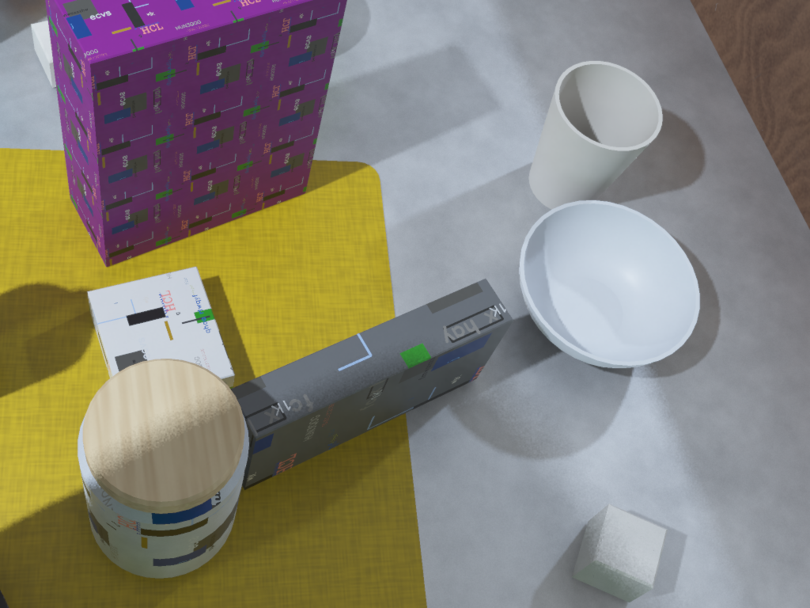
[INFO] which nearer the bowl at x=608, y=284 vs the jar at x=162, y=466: jar
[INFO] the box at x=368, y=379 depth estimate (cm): 62.2
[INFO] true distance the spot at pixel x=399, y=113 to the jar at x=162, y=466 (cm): 41.2
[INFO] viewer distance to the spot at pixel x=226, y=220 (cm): 75.7
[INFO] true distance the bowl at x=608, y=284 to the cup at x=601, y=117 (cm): 13.1
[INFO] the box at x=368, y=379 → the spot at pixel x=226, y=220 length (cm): 20.2
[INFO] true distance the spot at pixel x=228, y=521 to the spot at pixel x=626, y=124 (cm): 42.7
